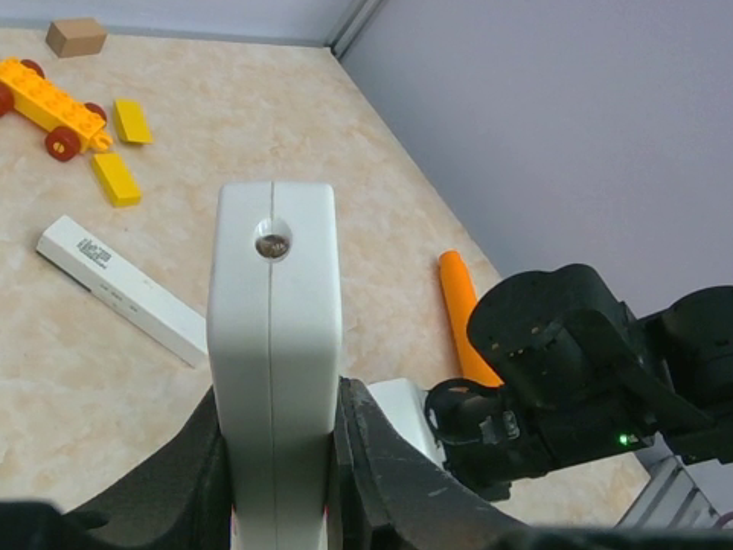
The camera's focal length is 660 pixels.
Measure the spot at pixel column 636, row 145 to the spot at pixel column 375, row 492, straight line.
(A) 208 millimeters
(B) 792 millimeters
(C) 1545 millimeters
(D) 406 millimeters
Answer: (B) 792 millimeters
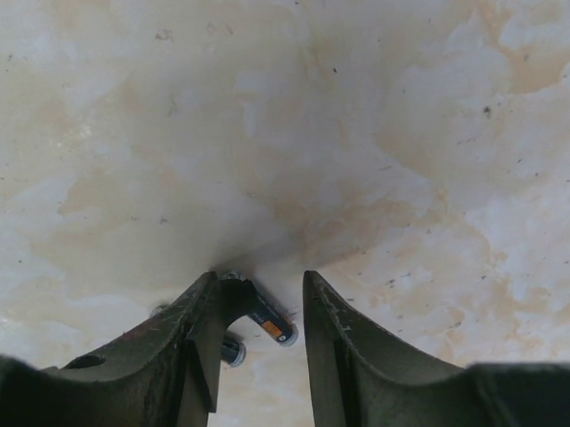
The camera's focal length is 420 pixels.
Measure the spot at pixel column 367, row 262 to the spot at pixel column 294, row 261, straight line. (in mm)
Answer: 29 millimeters
